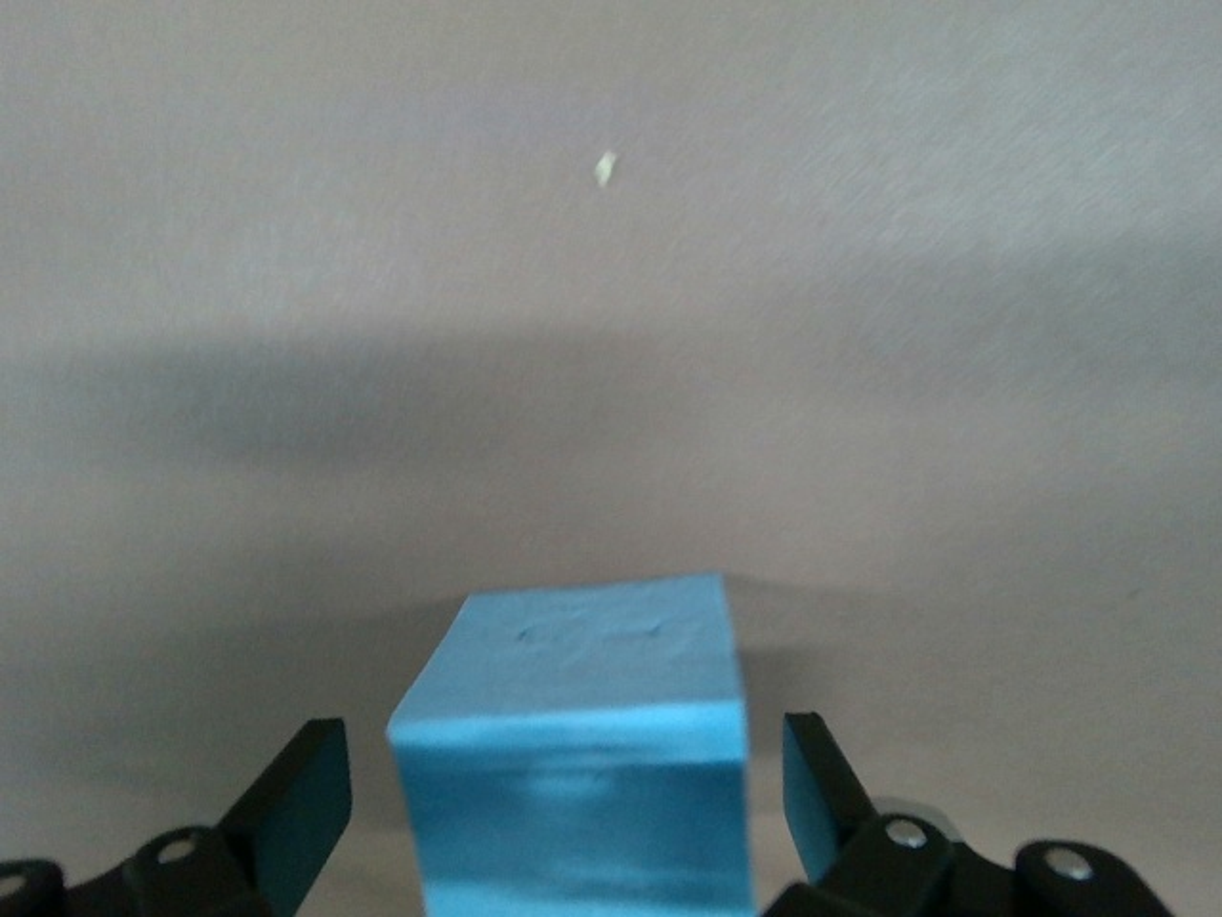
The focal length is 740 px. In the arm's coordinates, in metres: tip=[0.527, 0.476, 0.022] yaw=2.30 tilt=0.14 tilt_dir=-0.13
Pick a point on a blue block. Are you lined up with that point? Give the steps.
Blue block: pixel (566, 734)
Spot straight below the gripper: (567, 730)
Offset right in the image ≈ 0.006 m
Offset up in the image ≈ 0.022 m
Image right, in the arm's axes = (cos(yaw), sin(yaw)) = (cos(2.30), sin(2.30)) = (-0.666, 0.746)
Image up, in the arm's axes = (-sin(yaw), cos(yaw)) = (-0.746, -0.666)
Move = offset right × image right + offset up × image up = 0.006 × (-0.666, 0.746) + 0.022 × (-0.746, -0.666) = (-0.020, -0.010) m
Goal = tip + move = (0.527, 0.476) + (-0.020, -0.010) = (0.507, 0.466) m
Length of the move = √((-0.020)² + (-0.010)²) = 0.022 m
Lined up (within 0.02 m)? 0.022 ≥ 0.02, so no
